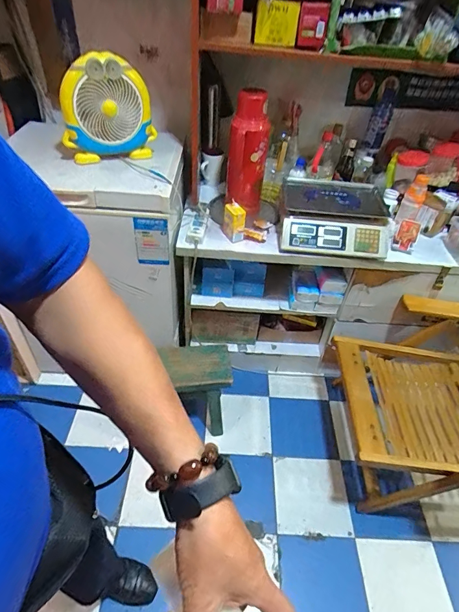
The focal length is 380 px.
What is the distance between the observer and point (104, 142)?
3.514 ft

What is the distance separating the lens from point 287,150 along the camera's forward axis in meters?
1.290

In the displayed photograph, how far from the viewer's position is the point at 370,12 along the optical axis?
957 millimetres

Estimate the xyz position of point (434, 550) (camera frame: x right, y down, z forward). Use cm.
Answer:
(62.8, 74.9, 115.4)

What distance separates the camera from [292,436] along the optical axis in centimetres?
139.9

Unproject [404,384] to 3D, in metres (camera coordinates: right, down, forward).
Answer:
(0.656, 0.295, 1.410)

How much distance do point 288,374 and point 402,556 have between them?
69.4cm

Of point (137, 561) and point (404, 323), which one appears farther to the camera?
point (404, 323)

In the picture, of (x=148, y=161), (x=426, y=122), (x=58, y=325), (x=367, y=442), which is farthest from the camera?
(x=426, y=122)

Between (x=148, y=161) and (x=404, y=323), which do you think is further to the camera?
(x=404, y=323)

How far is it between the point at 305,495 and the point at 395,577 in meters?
0.326

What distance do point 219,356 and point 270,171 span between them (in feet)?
2.196

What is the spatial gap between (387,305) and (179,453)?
1.153 m

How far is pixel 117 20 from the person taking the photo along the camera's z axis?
1249 millimetres

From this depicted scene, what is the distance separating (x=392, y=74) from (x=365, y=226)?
48.4cm

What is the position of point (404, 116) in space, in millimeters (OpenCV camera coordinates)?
(565, -611, 1215)

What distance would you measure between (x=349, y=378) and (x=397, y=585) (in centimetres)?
60.0

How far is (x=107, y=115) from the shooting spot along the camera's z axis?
1.052m

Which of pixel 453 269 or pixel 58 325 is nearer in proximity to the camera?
pixel 58 325

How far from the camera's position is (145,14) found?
3.878 ft

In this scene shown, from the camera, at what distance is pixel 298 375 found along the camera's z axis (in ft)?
5.117

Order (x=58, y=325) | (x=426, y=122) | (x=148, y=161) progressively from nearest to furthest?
(x=58, y=325), (x=148, y=161), (x=426, y=122)

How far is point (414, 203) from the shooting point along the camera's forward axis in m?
1.233
